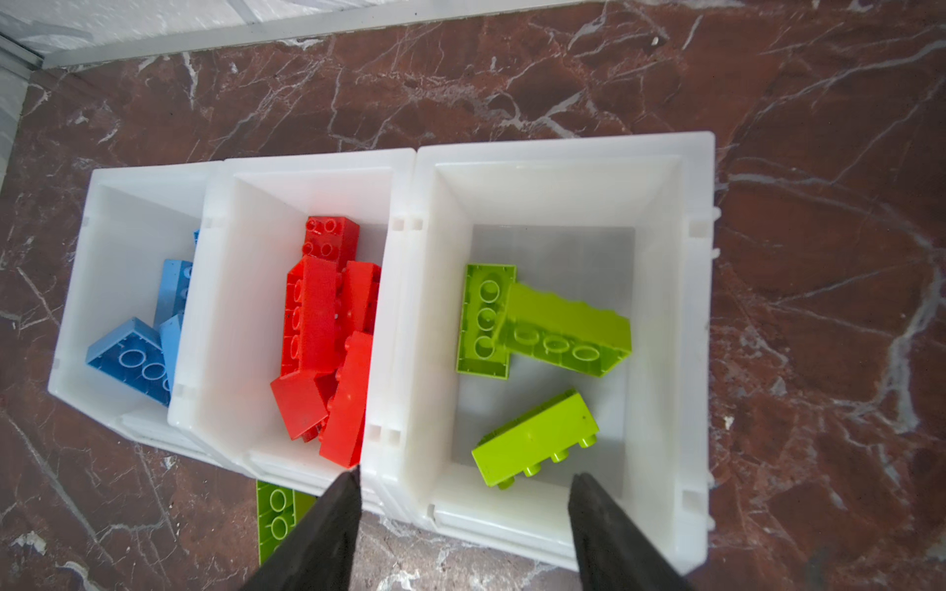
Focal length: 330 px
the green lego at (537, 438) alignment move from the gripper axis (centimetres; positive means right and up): (4.1, -4.8)
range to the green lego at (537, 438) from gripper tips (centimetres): 8.6
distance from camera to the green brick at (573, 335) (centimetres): 16.7
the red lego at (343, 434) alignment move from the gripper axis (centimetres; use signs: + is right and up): (-5.9, -4.9)
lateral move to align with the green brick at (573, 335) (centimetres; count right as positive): 5.8
